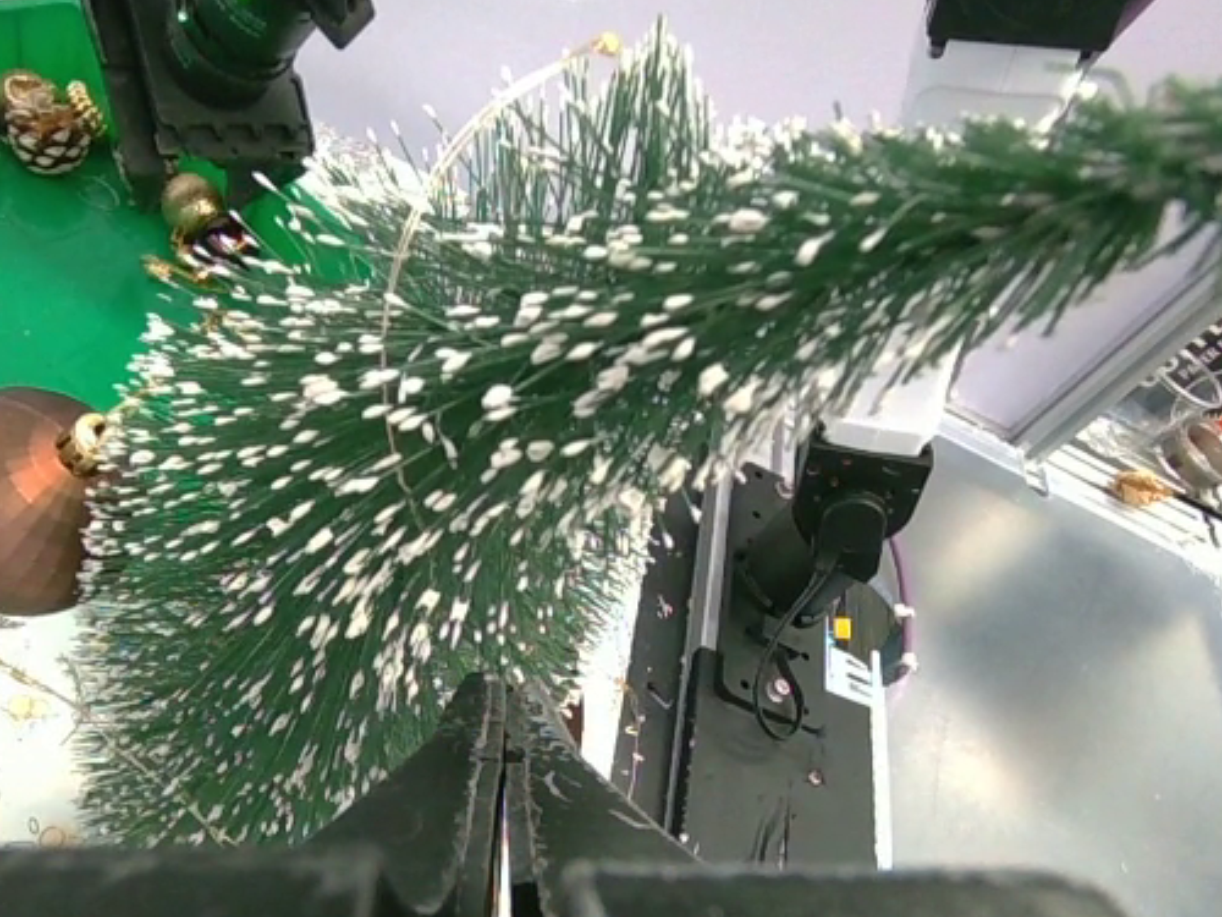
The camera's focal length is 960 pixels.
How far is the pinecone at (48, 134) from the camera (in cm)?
55.1
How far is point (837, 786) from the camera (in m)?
0.538
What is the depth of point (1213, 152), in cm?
10.0
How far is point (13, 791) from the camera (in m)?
0.382
